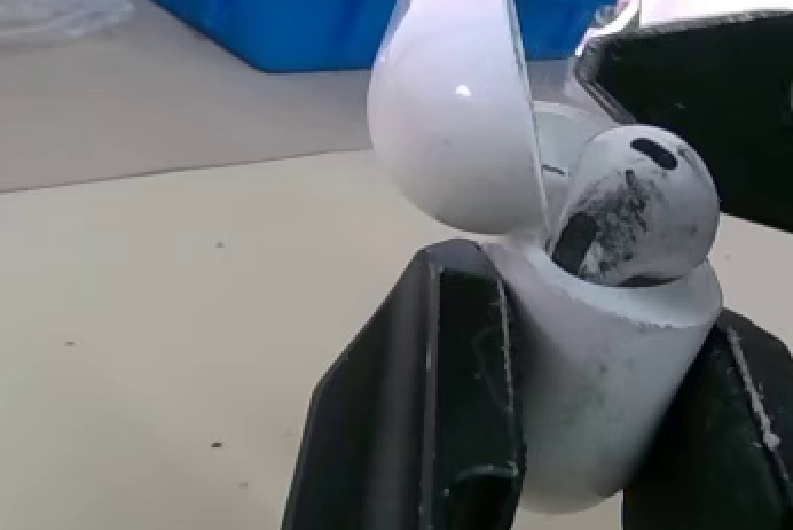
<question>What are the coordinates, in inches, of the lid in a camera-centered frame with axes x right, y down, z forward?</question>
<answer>(-0.1, -0.4, 2.7)</answer>
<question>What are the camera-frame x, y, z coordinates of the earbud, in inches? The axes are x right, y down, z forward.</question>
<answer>(0.5, -0.2, 2.9)</answer>
